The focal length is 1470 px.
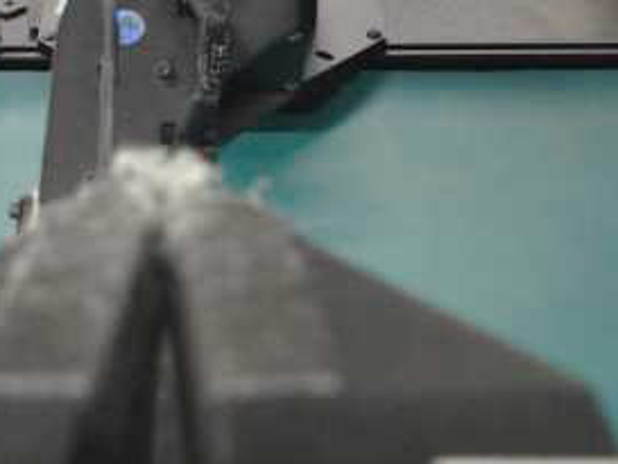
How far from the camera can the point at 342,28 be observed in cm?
79.2

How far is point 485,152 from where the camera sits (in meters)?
0.737

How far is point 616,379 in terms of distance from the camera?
23.30 inches

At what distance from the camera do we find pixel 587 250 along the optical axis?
0.668m

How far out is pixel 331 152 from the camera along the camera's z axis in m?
0.734

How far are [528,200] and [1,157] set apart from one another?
10.14 inches

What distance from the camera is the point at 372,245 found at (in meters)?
0.666

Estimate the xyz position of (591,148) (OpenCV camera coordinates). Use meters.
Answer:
(0.140, -0.042, 0.744)

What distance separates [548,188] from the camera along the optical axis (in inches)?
28.03

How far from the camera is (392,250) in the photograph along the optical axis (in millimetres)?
663

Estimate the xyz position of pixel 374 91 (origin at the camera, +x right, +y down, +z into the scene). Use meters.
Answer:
(0.035, -0.075, 0.789)

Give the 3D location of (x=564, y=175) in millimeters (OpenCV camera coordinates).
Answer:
(123, -28, 722)

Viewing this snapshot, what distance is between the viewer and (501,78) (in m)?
0.805
